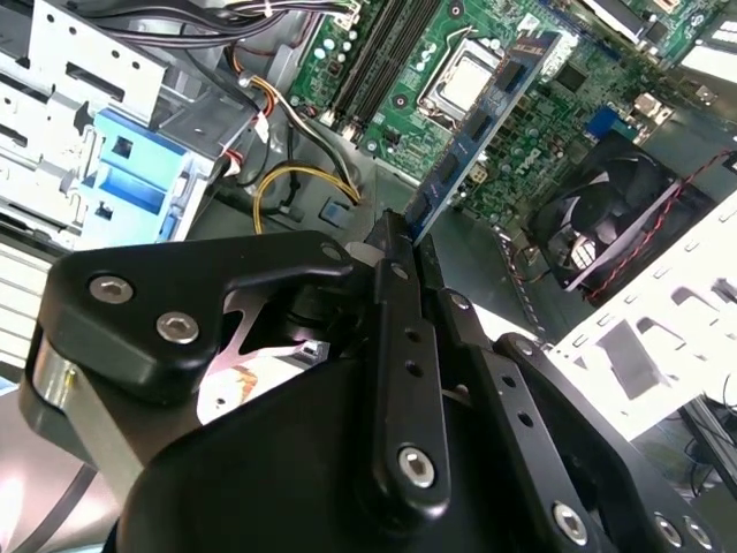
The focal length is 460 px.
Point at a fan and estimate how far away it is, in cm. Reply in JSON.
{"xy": [600, 218], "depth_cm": 29.9}
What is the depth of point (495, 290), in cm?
33.8
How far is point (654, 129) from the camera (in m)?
0.34
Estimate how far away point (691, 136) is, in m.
0.30
